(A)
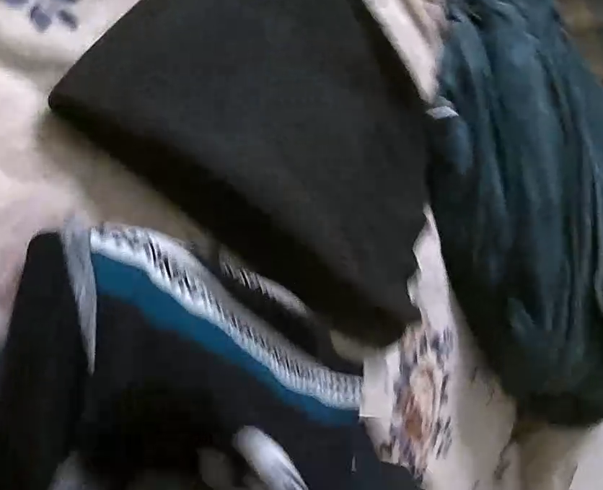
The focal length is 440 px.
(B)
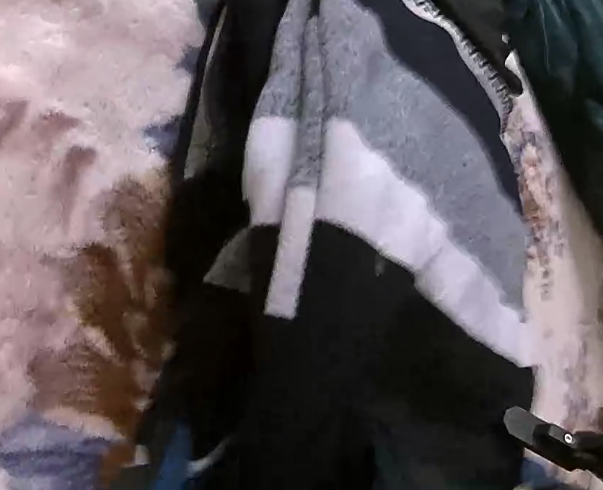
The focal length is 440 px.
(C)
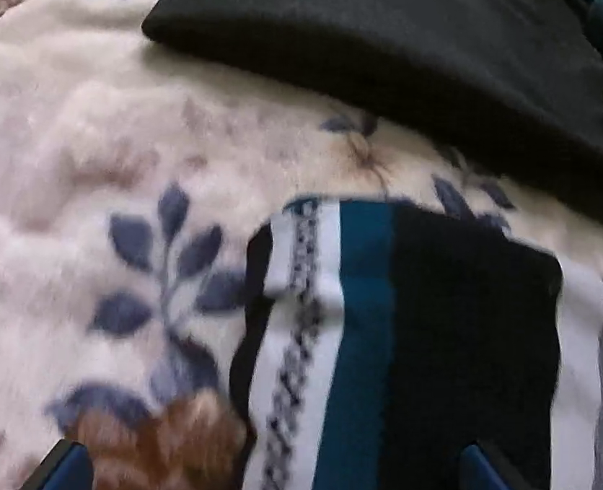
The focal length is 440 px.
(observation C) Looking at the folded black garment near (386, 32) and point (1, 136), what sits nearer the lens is point (1, 136).
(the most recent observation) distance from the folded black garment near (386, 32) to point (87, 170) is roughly 15.6 cm
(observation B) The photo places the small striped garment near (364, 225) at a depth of 11.3 cm.
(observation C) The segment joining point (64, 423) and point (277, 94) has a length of 18.3 cm.
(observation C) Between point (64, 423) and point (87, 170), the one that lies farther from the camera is point (87, 170).
